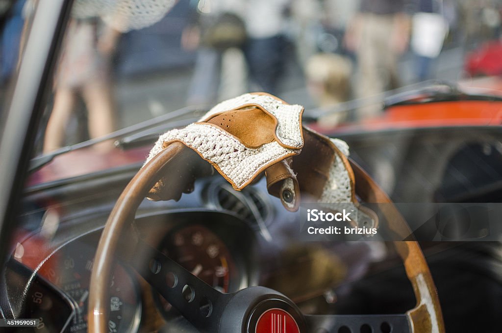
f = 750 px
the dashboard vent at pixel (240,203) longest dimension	3 inches
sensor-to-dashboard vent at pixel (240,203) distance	38 inches
